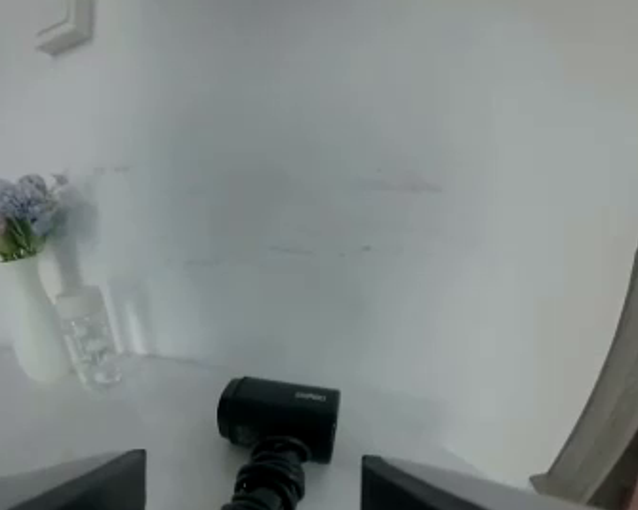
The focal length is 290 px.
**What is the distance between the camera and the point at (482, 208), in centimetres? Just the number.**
42.4

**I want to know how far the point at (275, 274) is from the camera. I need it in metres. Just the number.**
0.422

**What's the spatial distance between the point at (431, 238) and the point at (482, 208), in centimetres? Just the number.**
9.3

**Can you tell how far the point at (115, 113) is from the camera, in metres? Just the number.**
0.362

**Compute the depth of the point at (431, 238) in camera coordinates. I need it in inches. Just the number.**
16.8

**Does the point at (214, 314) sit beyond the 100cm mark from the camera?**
No.

